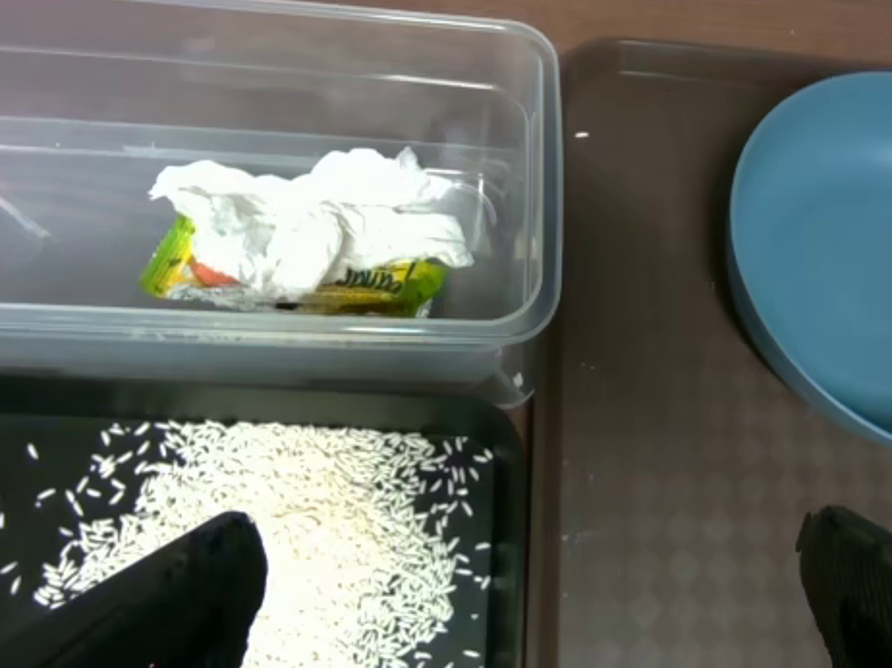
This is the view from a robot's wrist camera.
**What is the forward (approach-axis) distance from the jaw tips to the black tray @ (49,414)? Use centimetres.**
15.4

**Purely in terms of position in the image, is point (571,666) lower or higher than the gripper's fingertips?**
lower

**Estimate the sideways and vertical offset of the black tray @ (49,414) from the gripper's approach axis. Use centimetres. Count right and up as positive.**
-20.9, -8.4

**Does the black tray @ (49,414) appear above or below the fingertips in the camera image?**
above

